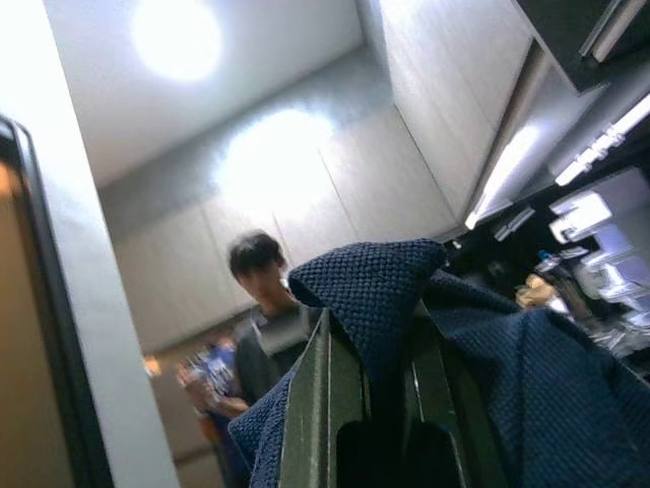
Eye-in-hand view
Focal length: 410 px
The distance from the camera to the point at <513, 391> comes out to 7.3 centimetres.
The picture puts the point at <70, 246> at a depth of 108.4 centimetres.
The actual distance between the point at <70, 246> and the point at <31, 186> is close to 17.5 centimetres.
